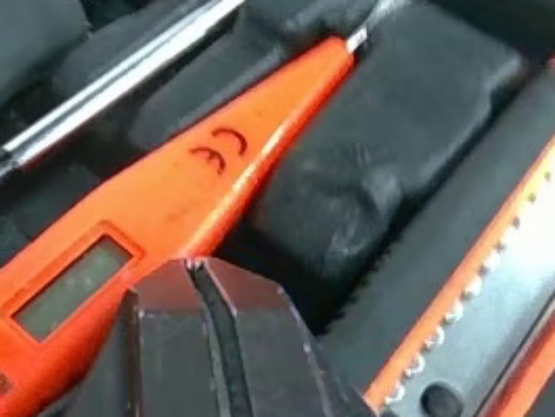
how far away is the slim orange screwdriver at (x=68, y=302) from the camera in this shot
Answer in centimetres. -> Looks like 9.6 cm.
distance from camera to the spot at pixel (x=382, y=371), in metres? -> Its depth is about 0.097 m.
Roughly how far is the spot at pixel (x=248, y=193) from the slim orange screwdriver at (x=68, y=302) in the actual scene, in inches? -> 1.1 in
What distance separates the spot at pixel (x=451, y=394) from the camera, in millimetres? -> The camera is 100 mm from the spot at pixel (x=451, y=394).
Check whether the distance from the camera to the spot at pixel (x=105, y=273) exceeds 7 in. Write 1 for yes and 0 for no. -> 0
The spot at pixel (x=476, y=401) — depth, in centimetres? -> Around 10.0 cm.
